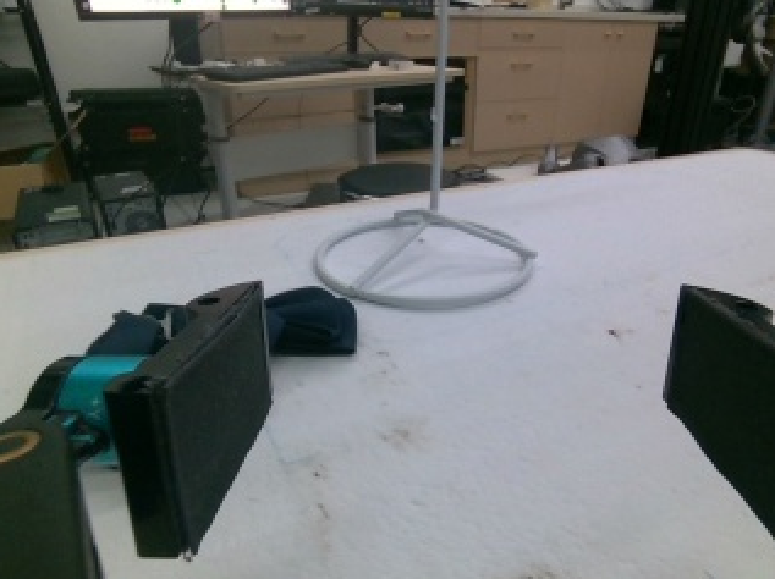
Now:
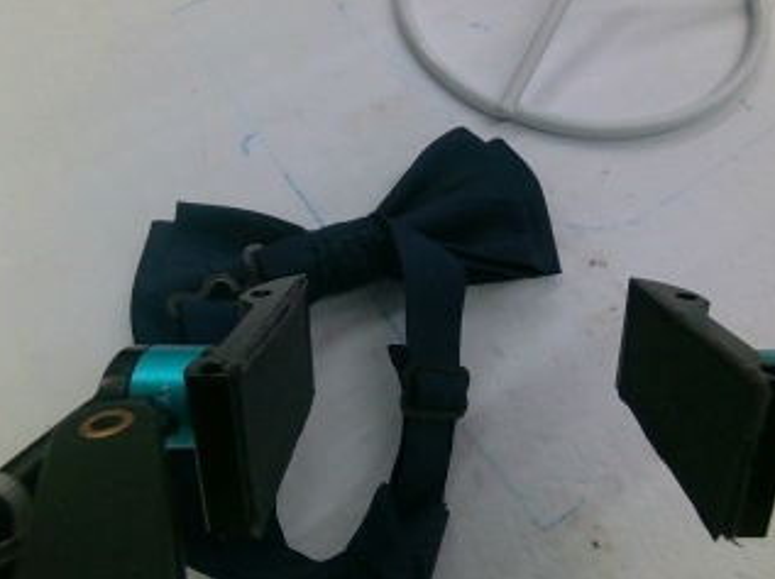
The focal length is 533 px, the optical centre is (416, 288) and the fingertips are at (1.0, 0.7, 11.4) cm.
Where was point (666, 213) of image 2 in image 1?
[438, 337]
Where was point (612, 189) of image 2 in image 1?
[408, 326]
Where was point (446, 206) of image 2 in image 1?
[295, 307]
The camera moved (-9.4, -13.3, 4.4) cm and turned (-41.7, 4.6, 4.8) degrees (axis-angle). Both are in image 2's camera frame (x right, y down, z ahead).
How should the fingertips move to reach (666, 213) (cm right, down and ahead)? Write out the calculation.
Match in image 1: (438, 337)
Lens distortion: small
Corrected for the turn = (438, 337) rotated by (41.7, -4.6, -4.8) degrees = (378, -106)
Shift in y = -106 - 213 = -319 px
Pixels from centre = -106 - 288 = -394 px
Depth = (focal length * move down - pixels from centre * move ahead) / shift = (533 * (-13.3) - (-394) * 4.4) / (-319) = (-7088.9 - (-1733.6)) / (-319) = -5355.3 / (-319) = 16.8 cm
Right of the camera = (x - centre x) * depth / focal length = (666 - 416) * 16.8 / 533 = 7.9 cm
Down from the camera = (y - centre y) * depth / focal length = (213 - 288) * 16.8 / 533 = -2.4 cm
Offset = (right, down, depth) - fingertips = (7.9, -2.4, 16.8) - (1.0, 0.7, 11.4) = (6.9, -3.1, 5.4) cm
If I closed now, would that point be between the fingertips? no
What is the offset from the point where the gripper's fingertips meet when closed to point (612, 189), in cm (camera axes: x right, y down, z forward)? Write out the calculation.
Match in image 1: (408, 326)
Lens distortion: small
Corrected for the turn = (408, 326) rotated by (41.7, -4.6, -4.8) degrees = (339, -120)
Shift in y = -120 - 189 = -309 px
Pixels from centre = -120 - 288 = -408 px
Depth = (focal length * move down - pixels from centre * move ahead) / shift = (533 * (-13.3) - (-408) * 4.4) / (-309) = (-7088.9 - (-1795.2)) / (-309) = -5293.7 / (-309) = 17.1 cm
Right of the camera = (x - centre x) * depth / focal length = (612 - 416) * 17.1 / 533 = 6.3 cm
Down from the camera = (y - centre y) * depth / focal length = (189 - 288) * 17.1 / 533 = -3.2 cm
Offset = (right, down, depth) - fingertips = (6.3, -3.2, 17.1) - (1.0, 0.7, 11.4) = (5.3, -3.9, 5.7) cm
If I closed now, would that point be between the fingertips? no
